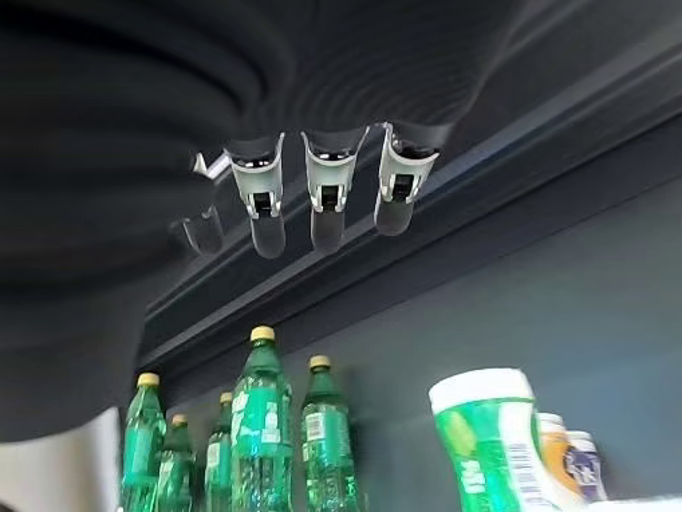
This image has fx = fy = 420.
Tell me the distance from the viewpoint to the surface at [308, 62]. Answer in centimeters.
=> Approximately 6.8 cm.
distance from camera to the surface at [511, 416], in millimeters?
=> Maybe 262 mm.
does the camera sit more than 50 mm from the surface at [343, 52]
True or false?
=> True.
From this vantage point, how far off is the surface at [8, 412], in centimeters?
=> 5.0 cm or so.
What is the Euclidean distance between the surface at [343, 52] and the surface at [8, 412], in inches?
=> They're about 2.8 in apart.
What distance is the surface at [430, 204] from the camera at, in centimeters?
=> About 56.9 cm from the camera.
